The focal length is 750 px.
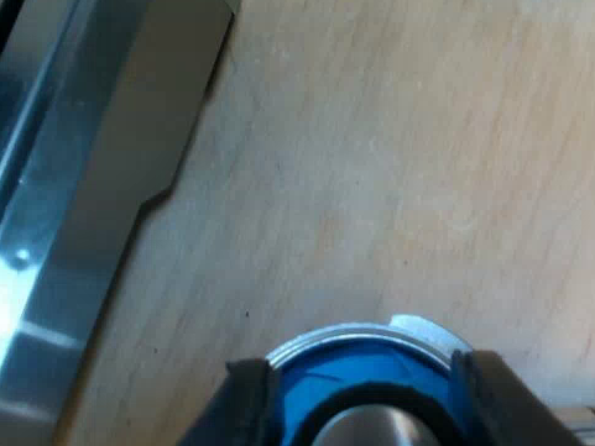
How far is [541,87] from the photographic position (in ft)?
0.75

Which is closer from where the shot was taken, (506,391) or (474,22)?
(506,391)

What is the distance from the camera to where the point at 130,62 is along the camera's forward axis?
7.32 inches

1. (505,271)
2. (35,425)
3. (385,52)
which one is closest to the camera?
(35,425)

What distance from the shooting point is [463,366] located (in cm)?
10.7

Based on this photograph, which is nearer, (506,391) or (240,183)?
(506,391)

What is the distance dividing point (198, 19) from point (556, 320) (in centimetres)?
13.0

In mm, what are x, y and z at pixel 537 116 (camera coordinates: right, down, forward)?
(73, -32, 227)

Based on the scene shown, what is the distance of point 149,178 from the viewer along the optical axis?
8.01 inches

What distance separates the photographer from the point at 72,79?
7.04 inches

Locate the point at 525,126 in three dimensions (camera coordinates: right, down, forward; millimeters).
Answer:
(69, -29, 226)

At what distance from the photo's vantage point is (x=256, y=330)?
0.22 metres

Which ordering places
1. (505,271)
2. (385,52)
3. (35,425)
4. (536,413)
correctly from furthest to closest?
(385,52) > (505,271) > (35,425) > (536,413)

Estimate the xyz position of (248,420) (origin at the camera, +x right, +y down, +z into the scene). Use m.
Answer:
(-0.006, 0.025, 0.094)

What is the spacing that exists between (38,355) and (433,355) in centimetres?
9.2

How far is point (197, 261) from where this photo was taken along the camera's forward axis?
0.22 meters

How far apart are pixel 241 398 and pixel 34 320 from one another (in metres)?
0.09

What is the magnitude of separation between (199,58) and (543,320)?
122 millimetres

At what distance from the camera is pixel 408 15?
23.9 cm

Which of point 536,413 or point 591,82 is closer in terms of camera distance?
point 536,413

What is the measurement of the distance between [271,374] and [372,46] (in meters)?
0.15

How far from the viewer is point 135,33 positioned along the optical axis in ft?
0.61

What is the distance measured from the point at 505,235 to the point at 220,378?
9.2cm
